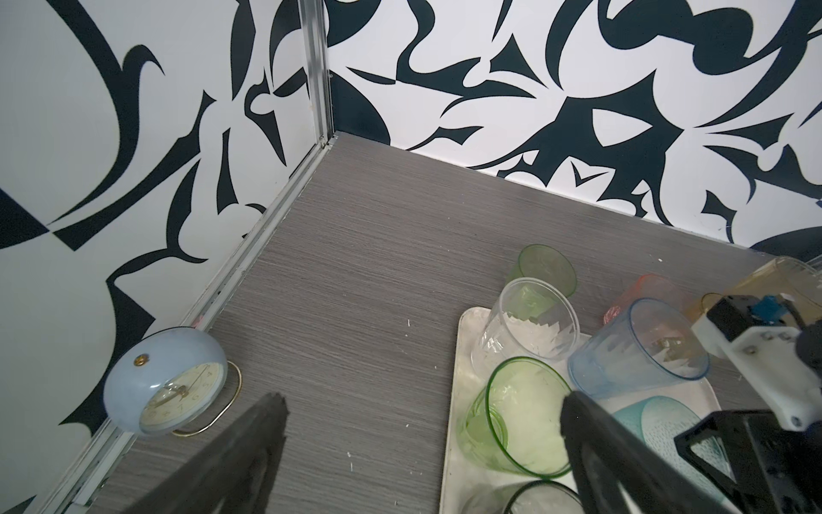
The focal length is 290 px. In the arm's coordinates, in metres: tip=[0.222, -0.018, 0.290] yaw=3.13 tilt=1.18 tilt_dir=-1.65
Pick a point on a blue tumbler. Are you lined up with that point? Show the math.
Blue tumbler: at (641, 351)
Spot straight below the gripper: (374, 476)
Error right in the image ≈ 0.245 m
Error up in the image ≈ 0.085 m
Image right, in the arm's axes = (cos(yaw), sin(yaw)) = (cos(3.13), sin(3.13)) = (-1.000, 0.012)
Image up, in the arm's axes = (-sin(yaw), cos(yaw)) = (-0.012, -1.000)
Move = error right × image right + error up × image up = 0.245 × (-1.000, 0.012) + 0.085 × (-0.012, -1.000) = (-0.246, -0.082) m
Goal = tip + move = (0.222, -0.018) + (-0.246, -0.082) = (-0.024, -0.100) m
Distance to move = √((-0.246)² + (-0.082)²) = 0.259 m
Lined up (within 0.02 m)? 0.259 ≥ 0.02, so no
